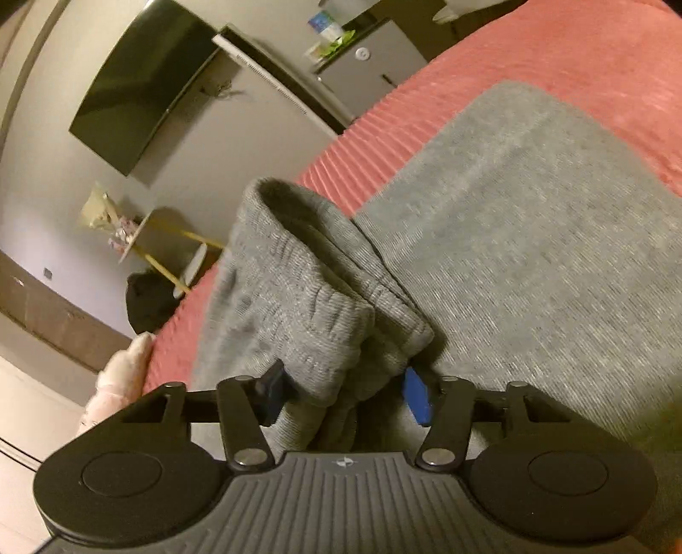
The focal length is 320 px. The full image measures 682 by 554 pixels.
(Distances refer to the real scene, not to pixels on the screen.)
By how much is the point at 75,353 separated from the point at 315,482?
3.25 metres

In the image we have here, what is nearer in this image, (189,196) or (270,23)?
(270,23)

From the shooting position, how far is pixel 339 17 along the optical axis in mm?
1075

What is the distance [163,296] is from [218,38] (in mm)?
1642

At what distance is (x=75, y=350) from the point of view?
6.900 ft

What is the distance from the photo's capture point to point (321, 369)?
117 mm

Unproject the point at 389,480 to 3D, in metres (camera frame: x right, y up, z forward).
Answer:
(0.008, -0.036, 0.053)

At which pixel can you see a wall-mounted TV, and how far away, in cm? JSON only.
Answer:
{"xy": [141, 85], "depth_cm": 123.0}

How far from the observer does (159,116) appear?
1.39 metres

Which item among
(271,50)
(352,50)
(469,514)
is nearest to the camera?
(469,514)

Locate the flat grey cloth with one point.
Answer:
[533,256]

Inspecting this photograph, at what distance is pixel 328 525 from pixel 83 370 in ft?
10.94

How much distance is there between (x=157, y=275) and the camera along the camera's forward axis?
2057 mm

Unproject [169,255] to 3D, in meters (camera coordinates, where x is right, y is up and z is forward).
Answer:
(-1.292, 0.266, 2.076)

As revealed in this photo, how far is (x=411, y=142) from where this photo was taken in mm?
315

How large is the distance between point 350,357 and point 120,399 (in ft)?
1.86

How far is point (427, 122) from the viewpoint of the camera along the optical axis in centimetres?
31.5

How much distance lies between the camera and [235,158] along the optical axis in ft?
5.71

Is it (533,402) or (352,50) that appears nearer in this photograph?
(533,402)

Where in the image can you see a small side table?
(137, 236)
